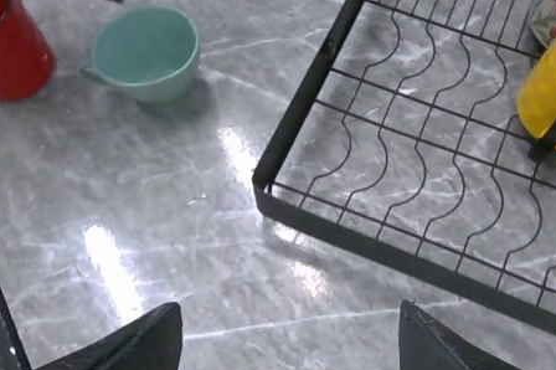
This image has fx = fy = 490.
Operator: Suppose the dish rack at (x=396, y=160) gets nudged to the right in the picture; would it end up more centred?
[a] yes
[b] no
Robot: [b] no
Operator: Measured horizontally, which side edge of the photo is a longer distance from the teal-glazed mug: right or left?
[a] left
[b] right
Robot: [b] right
